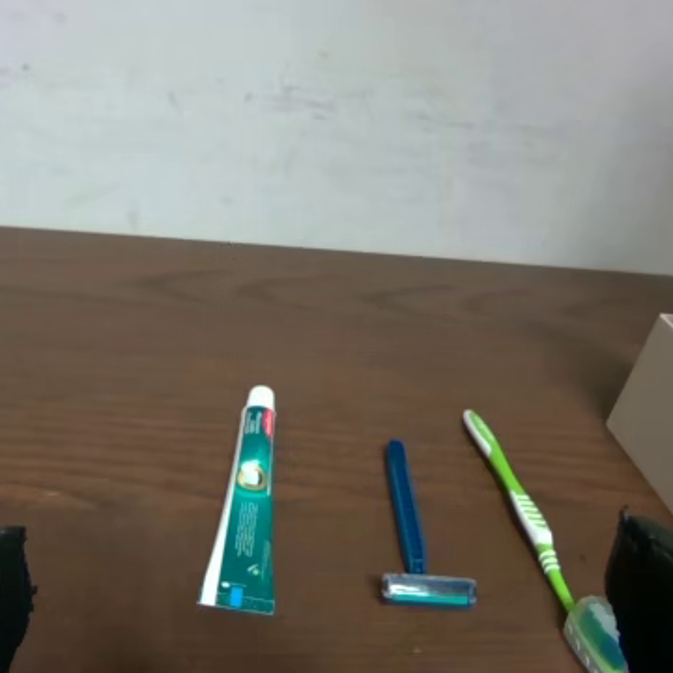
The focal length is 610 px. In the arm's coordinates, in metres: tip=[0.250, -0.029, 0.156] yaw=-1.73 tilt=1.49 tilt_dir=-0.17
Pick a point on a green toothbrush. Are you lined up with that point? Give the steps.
Green toothbrush: pixel (591, 632)
Where the gripper would land if it went straight down: below the picture
Gap right in the picture ≈ 0.150 m
Gap up in the picture ≈ 0.097 m
Picture right, in the arm's axes = (cos(yaw), sin(yaw)) = (cos(-1.73), sin(-1.73)) = (-0.159, -0.987)
Picture up, in the arm's axes = (-sin(yaw), cos(yaw)) = (0.987, -0.159)
Move = gap right × picture right + gap up × picture up = 0.150 × (-0.159, -0.987) + 0.097 × (0.987, -0.159) = (0.072, -0.163) m
New position = tip + move = (0.250, -0.029) + (0.072, -0.163) = (0.322, -0.192) m
Distance to move = √(0.072² + (-0.163)²) = 0.178 m
Lined up (within 0.02 m)? 0.178 ≥ 0.02, so no
